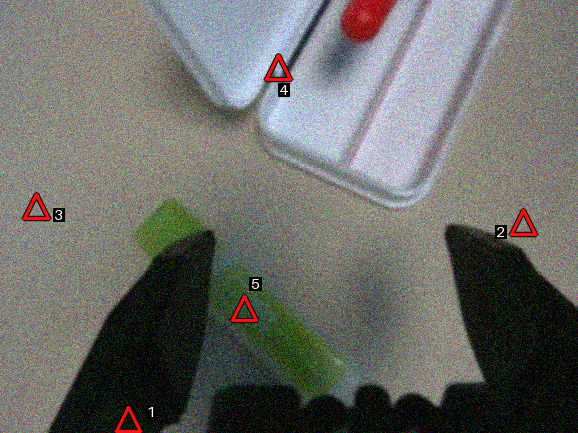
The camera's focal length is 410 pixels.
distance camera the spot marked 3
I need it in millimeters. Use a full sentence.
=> By my estimate, the spot marked 3 is 190 mm from the camera.
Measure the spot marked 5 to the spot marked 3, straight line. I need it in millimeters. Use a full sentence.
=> The spot marked 5 and the spot marked 3 are 108 mm apart.
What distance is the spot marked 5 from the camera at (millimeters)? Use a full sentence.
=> The range from the camera to the spot marked 5 is 176 mm.
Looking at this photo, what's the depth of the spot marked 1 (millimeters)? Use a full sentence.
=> Looking through the camera, the spot marked 1 is about 75 mm away.
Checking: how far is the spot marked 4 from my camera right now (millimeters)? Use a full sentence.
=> The distance from the camera to the spot marked 4 comes out to 203 mm.
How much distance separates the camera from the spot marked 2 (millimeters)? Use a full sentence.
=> The camera sees the spot marked 2 at a depth of 192 mm.
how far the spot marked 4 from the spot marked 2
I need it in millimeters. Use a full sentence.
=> Between the spot marked 4 and the spot marked 2, the distance is 142 mm.
